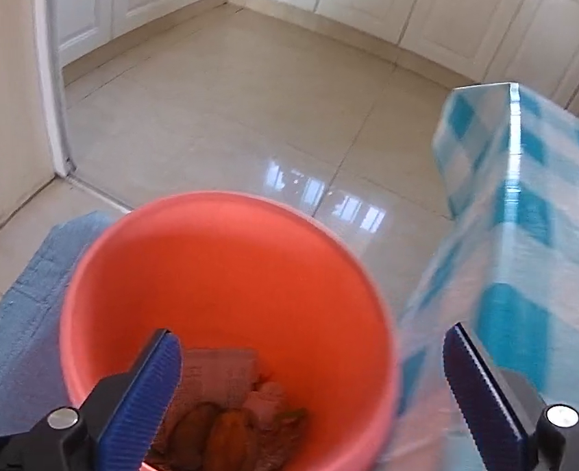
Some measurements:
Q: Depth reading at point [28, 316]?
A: Approximately 9 inches
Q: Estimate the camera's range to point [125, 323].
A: Approximately 12 inches
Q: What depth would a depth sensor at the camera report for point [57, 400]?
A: Approximately 9 inches
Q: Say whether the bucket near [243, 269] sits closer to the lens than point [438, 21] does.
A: Yes
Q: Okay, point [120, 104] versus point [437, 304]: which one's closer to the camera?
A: Point [437, 304]
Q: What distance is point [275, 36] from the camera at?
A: Approximately 66 inches
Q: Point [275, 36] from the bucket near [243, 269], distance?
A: Approximately 63 inches
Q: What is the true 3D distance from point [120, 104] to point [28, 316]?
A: Approximately 42 inches
